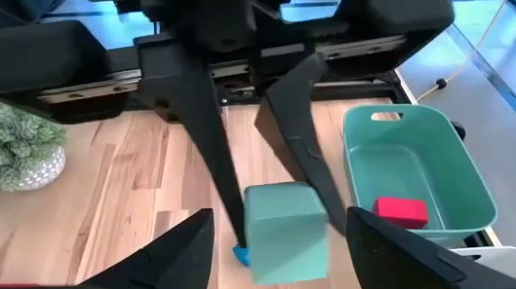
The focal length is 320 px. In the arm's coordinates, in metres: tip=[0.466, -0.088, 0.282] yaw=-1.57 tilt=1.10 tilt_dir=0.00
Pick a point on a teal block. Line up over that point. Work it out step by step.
Teal block: pixel (285, 212)
Spot straight below the gripper: (283, 223)
Gap right in the image ≈ 0.001 m
Gap up in the image ≈ 0.004 m
Image right, in the arm's axes = (cos(yaw), sin(yaw)) = (cos(-1.57), sin(-1.57)) = (0.001, -1.000)
Image up, in the arm's axes = (-sin(yaw), cos(yaw)) = (1.000, 0.001)
Move = gap right × image right + gap up × image up = 0.001 × (0.001, -1.000) + 0.004 × (1.000, 0.001) = (0.004, -0.001) m
New position = tip + move = (0.466, -0.088) + (0.004, -0.001) = (0.470, -0.089) m
Distance to move = √(0.004² + (-0.001)²) = 0.004 m
Lined up already (within 0.02 m)? 0.004 < 0.02, so yes
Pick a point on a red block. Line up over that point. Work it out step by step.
Red block: pixel (405, 212)
Spot straight below the gripper: (283, 223)
Gap right in the image ≈ 0.177 m
Gap up in the image ≈ 0.164 m
Image right, in the arm's axes = (cos(yaw), sin(yaw)) = (cos(-1.57), sin(-1.57)) = (0.001, -1.000)
Image up, in the arm's axes = (-sin(yaw), cos(yaw)) = (1.000, 0.001)
Move = gap right × image right + gap up × image up = 0.177 × (0.001, -1.000) + 0.164 × (1.000, 0.001) = (0.164, -0.177) m
New position = tip + move = (0.466, -0.088) + (0.164, -0.177) = (0.630, -0.265) m
Distance to move = √(0.164² + (-0.177)²) = 0.241 m
Lined up already (within 0.02 m)? 0.241 ≥ 0.02, so no
